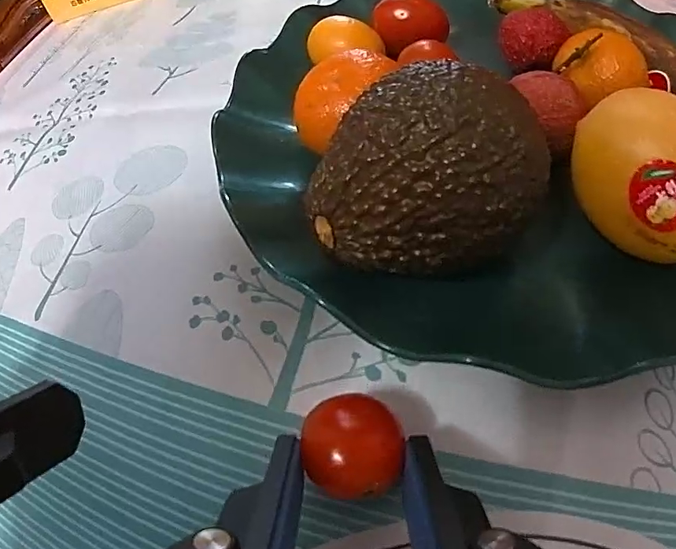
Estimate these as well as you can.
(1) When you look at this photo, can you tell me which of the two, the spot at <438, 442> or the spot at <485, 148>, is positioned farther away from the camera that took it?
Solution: spot at <438, 442>
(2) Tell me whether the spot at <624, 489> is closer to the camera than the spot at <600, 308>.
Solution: yes
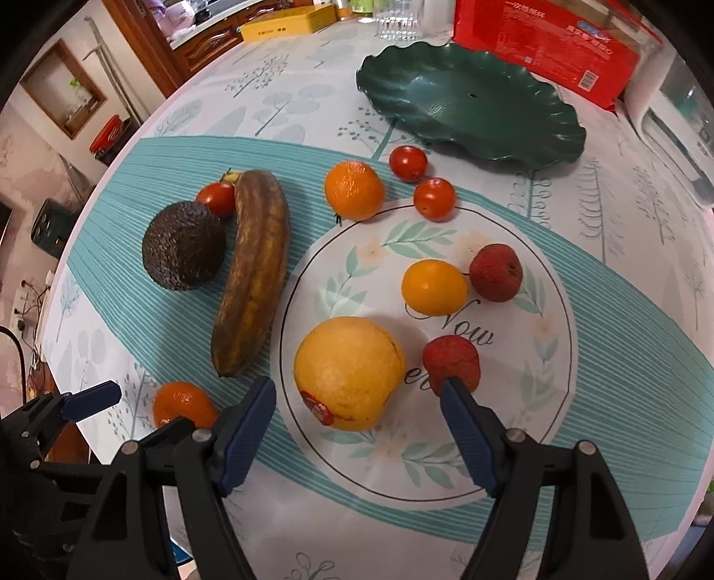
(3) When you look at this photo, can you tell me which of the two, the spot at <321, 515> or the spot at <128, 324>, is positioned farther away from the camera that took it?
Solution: spot at <128, 324>
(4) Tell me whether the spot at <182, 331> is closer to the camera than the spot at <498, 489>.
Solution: no
